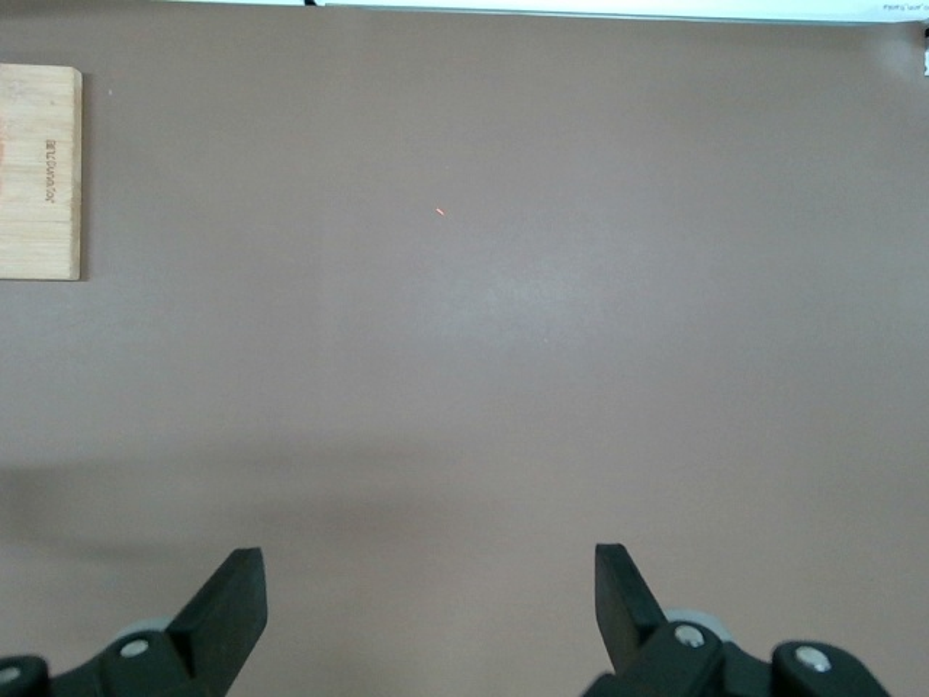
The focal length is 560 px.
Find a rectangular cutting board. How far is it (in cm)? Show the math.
Position in the image: (39, 95)
Opposite edges: (40, 66), (40, 279)
Size in pixels = 279 - 66 = 213 px
True size ≈ 24.0 cm
Depth = focal length × true size / size in pixels = 560 × 24.0 / 213 = 63.1 cm
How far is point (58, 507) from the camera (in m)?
0.641
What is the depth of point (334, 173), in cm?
65.4
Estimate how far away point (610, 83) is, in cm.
66.7
